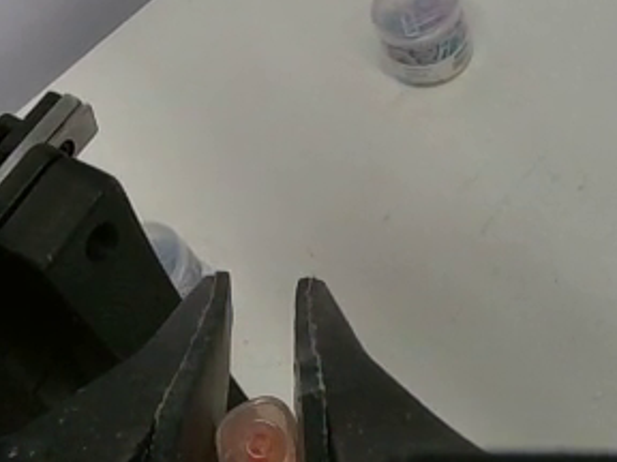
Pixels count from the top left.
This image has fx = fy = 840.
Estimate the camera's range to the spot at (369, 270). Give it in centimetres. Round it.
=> 51cm
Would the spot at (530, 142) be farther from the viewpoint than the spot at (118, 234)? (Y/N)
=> Y
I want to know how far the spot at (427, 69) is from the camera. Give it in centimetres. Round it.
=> 56cm
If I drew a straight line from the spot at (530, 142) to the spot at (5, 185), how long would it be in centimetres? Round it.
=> 42cm
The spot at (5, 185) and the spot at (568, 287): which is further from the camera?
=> The spot at (568, 287)
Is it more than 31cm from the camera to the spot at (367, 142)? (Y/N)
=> Y
